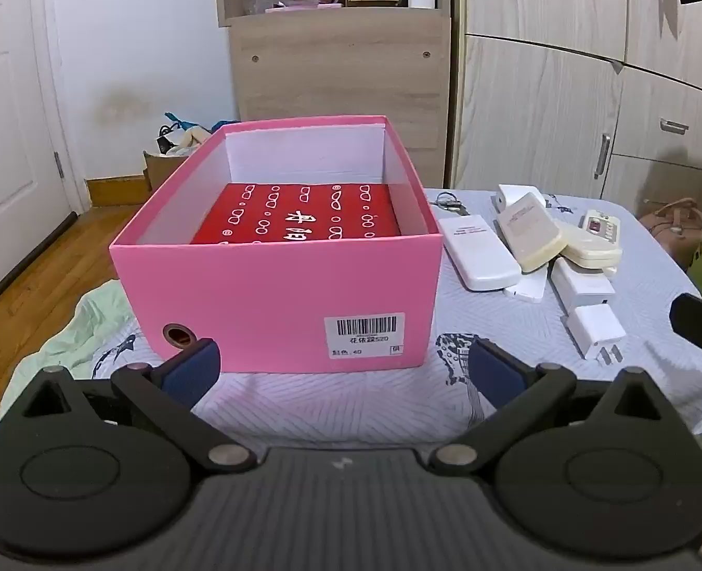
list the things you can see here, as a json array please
["pink box", "red item with white markings", "white plug adapters", "white and cream rectangular items", "pale patterned cloth", "light green cloth", "wooden cabinets", "white door", "black gripper"]

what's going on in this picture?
a black gripper is facing an open pink box with something red inside, next to a pile of white and cream chargers and other small items on a pale cloth-covered surface.

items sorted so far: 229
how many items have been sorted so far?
229 items have been sorted so far.

What's nearer the camera in this picture, the spot at pixel 596,98 or the red patterned box located at 299,217? Answer in JSON.
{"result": "red patterned box located at 299,217"}

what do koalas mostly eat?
koalas mostly eat eucalyptus leaves.

Which is farther away in this picture, the spot at pixel 44,186 or the white plug adapter located at 597,332? Answer in JSON.
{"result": "spot at pixel 44,186"}

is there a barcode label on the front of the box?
yes, there's a white label with a barcode on the front.

Of the spot at pixel 496,294 and the pink box located at 278,305, which sits deeper in the scene? Answer in JSON.
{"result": "spot at pixel 496,294"}

